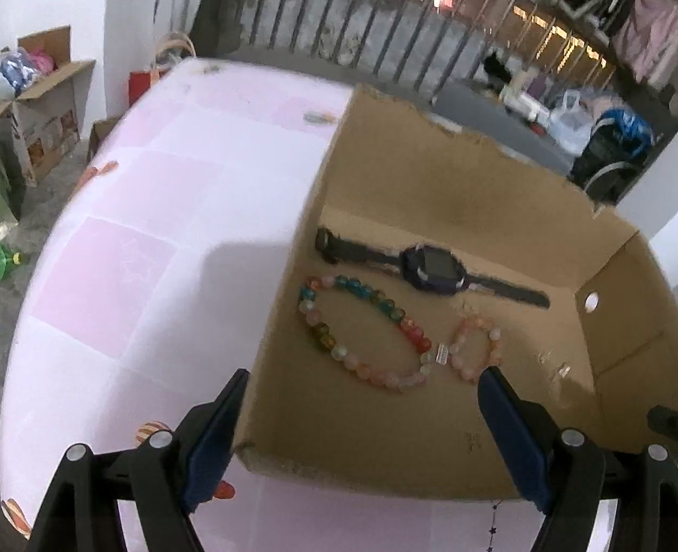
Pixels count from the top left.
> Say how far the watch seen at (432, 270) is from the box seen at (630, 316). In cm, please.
Looks like 20.6 cm.
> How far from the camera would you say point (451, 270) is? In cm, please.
It's about 23.8 cm away.
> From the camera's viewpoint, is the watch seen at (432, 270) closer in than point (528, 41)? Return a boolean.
true
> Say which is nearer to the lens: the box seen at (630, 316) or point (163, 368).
The nearer one is point (163, 368).
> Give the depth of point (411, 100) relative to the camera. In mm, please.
Maybe 1799 mm.
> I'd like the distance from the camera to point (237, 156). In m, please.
Approximately 0.282 m.
